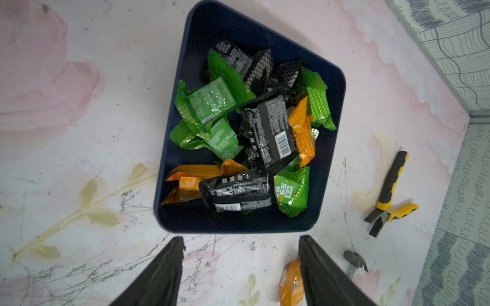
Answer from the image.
(1) Which direction, left or right, aligns the end effector with the cookies seen at (265, 132)?
Options: right | left
Solution: right
(2) By how much should the gripper move forward to bring its tips level with the cookies seen at (265, 132)?
Options: 0.185 m | 0.049 m | 0.095 m
Solution: 0.095 m
